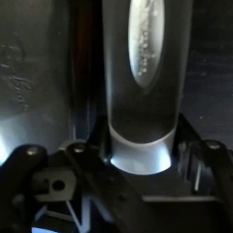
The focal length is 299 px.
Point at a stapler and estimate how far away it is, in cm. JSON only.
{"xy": [145, 67], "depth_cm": 12.6}
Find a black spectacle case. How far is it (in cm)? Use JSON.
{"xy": [23, 58], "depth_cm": 16.3}
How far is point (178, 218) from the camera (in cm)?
8.9
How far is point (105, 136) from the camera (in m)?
0.143
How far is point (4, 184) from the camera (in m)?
0.101
